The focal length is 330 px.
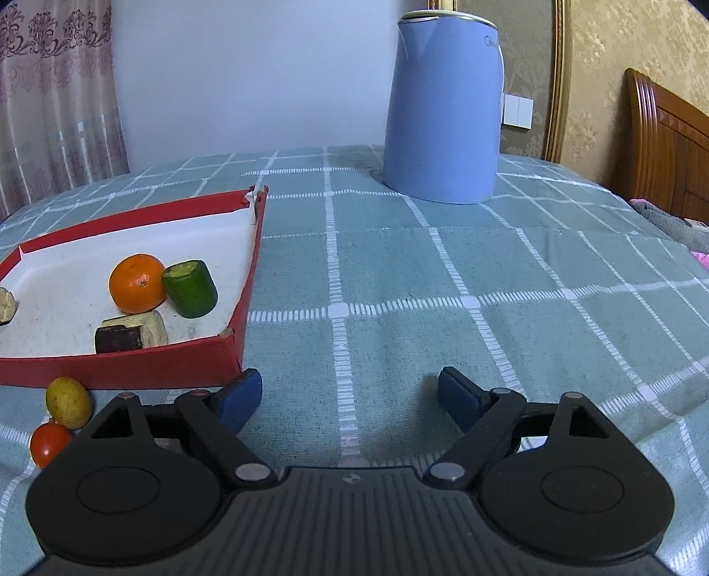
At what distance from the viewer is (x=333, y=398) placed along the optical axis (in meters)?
0.154

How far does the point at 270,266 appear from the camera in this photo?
9.82 inches

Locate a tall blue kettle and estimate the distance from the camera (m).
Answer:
(443, 107), 0.305 m

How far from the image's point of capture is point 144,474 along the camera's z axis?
0.160 feet

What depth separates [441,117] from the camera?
31.2cm

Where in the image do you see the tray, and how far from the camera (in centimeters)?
(133, 366), 13.4 centimeters

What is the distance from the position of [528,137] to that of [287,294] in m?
0.890

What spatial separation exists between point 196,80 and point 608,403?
4.283 feet

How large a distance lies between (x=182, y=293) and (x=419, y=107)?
0.990 feet

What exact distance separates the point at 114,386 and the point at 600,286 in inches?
14.11

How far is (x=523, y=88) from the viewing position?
0.683 m

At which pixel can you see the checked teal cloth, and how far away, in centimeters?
[488, 288], 22.4 centimeters

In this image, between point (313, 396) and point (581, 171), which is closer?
point (313, 396)

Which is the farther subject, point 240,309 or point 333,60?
point 333,60

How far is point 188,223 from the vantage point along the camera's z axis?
0.925 ft

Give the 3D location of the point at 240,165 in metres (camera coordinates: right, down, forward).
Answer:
(-0.183, -0.217, 0.504)

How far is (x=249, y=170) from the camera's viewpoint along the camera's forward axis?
0.462 m

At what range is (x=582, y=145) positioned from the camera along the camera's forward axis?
0.750m

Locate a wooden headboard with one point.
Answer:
(665,146)

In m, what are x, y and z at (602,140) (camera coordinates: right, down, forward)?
(0.782, -0.479, 0.722)
